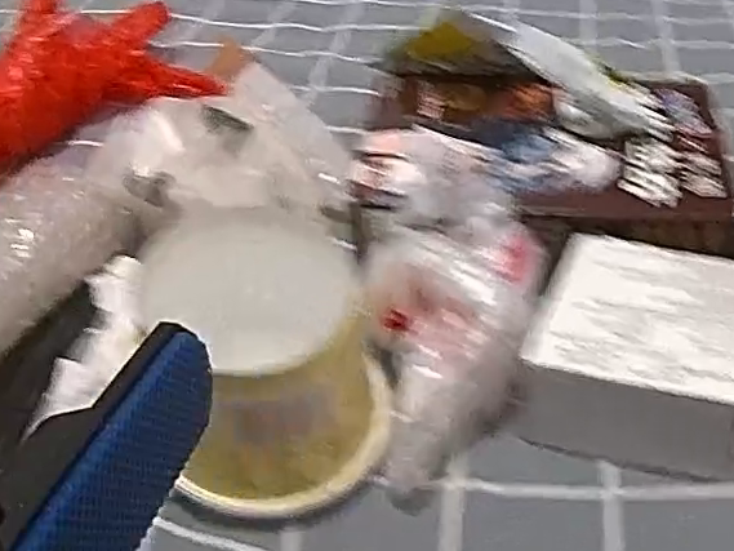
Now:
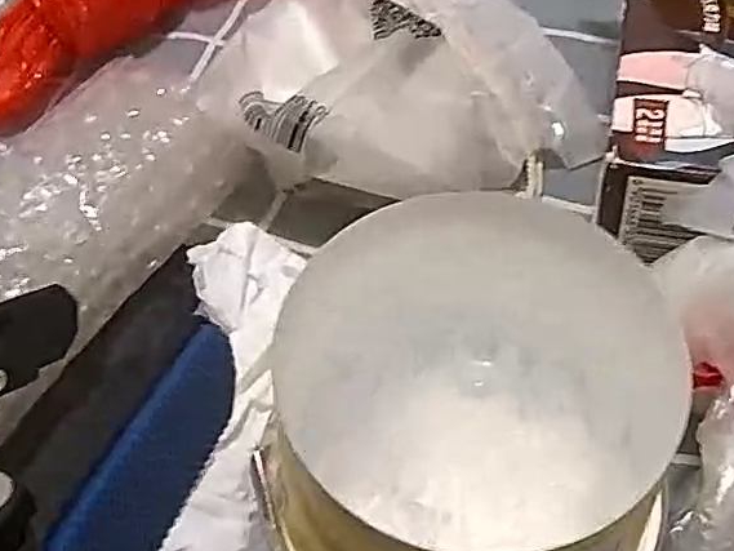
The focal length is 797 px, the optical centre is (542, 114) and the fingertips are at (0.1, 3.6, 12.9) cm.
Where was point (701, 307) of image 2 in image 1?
[391, 278]
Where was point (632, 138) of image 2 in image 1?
[366, 187]
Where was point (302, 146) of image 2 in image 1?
[161, 203]
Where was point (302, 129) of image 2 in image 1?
[160, 192]
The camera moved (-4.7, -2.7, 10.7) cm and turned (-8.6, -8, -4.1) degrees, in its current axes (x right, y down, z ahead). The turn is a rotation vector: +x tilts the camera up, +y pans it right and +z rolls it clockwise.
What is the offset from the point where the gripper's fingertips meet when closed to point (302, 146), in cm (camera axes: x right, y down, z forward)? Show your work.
Same point in image 1: (161, 203)
Lens distortion: too large to triangulate
Estimated depth ≈ 19.7 cm
Right of the camera ≈ -6.1 cm
Down from the camera ≈ 0.8 cm
From the fingertips = (right, down, depth) - fingertips = (-6.1, 0.8, 19.7) - (0.1, 3.6, 12.9) = (-6.2, -2.8, 6.8) cm
If I closed now, would that point be between the fingertips? no
